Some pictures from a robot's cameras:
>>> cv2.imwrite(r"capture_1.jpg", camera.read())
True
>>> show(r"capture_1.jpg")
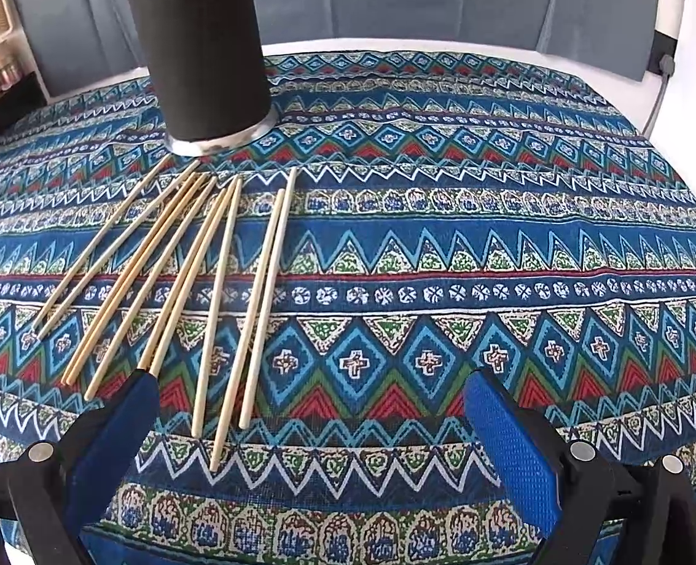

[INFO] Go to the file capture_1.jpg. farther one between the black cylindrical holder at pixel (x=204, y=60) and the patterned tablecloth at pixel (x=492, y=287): the black cylindrical holder
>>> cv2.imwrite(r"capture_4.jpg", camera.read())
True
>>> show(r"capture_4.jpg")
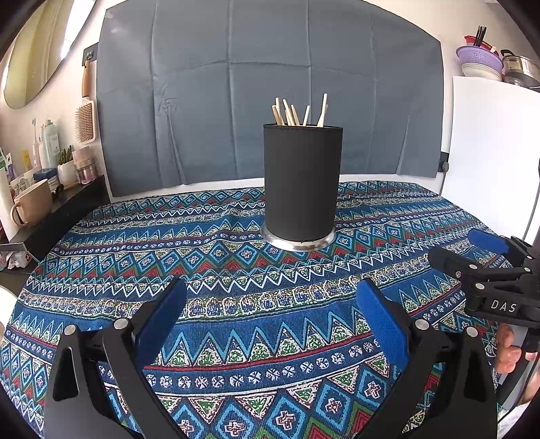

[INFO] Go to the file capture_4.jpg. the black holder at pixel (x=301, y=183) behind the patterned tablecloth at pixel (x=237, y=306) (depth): 4.6 cm
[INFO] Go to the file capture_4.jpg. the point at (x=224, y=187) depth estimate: 53.5 cm
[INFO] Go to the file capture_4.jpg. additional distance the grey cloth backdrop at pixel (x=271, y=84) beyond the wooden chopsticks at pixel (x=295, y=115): 14.6 cm
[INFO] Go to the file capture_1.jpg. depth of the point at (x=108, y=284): 21.6 cm
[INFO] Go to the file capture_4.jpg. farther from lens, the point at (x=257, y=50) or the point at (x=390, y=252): the point at (x=257, y=50)
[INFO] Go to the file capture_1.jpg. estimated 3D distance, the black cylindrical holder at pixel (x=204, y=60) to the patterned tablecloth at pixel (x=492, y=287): 27.1 cm
